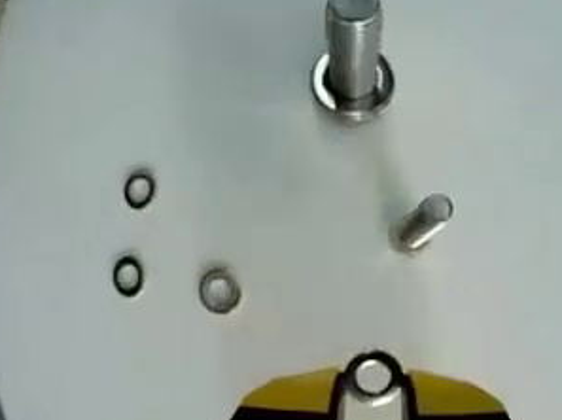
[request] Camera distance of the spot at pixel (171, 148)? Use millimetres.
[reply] I'd estimate 195 millimetres.
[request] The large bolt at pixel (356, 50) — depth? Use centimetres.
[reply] Looks like 12.9 centimetres.
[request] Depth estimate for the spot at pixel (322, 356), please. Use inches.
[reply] About 6.4 inches from the camera.
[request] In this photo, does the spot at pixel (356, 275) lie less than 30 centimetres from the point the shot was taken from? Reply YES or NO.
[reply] YES
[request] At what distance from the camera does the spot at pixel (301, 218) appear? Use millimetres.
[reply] Around 175 millimetres.
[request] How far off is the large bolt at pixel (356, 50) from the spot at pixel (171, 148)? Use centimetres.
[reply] Around 10.7 centimetres.
